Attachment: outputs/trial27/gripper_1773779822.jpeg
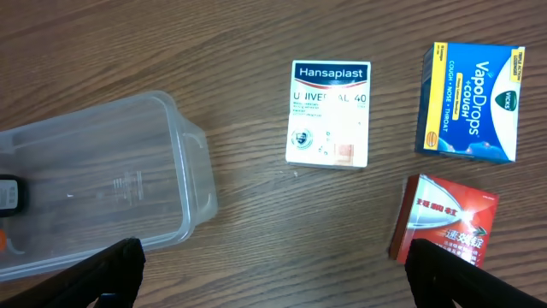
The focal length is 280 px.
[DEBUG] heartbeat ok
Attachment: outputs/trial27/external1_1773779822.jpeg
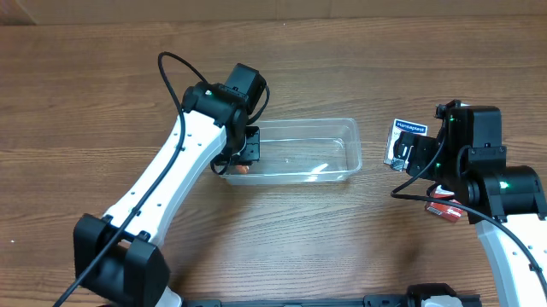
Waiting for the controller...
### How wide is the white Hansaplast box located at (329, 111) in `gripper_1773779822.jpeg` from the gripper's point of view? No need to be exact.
8 cm

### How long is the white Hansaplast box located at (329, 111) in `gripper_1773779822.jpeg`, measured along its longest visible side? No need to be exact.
11 cm

